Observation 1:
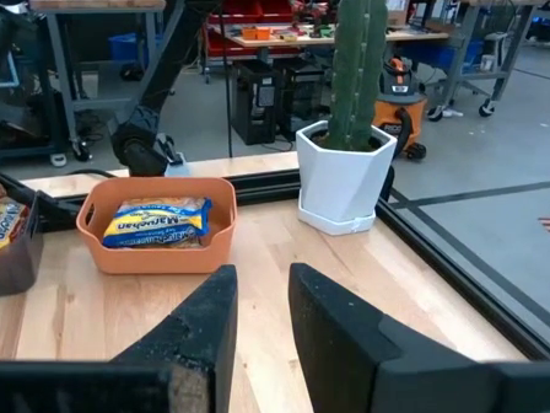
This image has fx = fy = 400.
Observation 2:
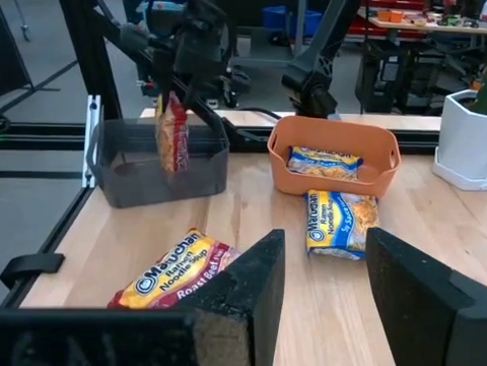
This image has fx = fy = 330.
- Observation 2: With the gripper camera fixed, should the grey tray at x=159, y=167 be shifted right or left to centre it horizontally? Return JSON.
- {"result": "right"}
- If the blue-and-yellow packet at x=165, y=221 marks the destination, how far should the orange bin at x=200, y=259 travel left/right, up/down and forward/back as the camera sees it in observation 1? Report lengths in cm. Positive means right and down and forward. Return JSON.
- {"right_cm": -4.4, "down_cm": -4.8, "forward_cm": -0.6}
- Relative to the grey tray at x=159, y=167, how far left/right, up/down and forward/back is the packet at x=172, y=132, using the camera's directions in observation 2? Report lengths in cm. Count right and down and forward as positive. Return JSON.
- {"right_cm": 1.9, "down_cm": -4.8, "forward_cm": -0.2}
